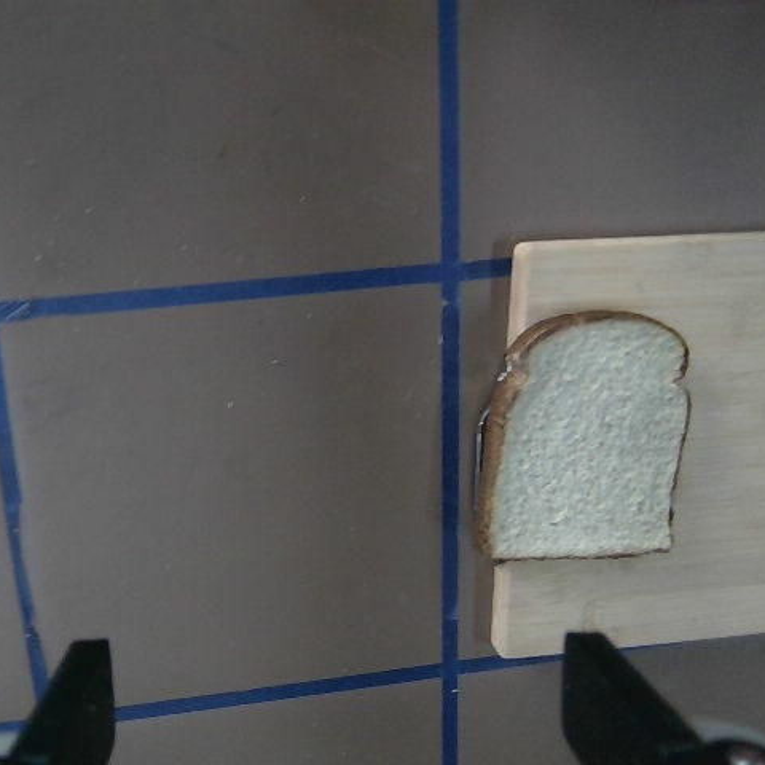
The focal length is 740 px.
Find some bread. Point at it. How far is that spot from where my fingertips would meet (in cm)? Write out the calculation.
Where the fingertips would meet: pixel (331, 649), depth ≈ 16.0 cm
Bread: pixel (587, 421), depth ≈ 38.2 cm
Forward = object depth - fingertip depth = 38.2 - 16.0 = 22.2 cm
Right of the fingertips ≈ 14.8 cm
Down from the fingertips ≈ -3.8 cm
Total distance = √(forward² + right² + down²) = √(22.2² + 14.8² + (-3.8)²) = 27.0 cm
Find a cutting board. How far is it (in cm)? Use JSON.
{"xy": [711, 286], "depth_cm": 38.4}
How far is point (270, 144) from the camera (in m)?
0.36
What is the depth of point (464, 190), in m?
0.37
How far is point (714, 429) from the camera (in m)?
0.41
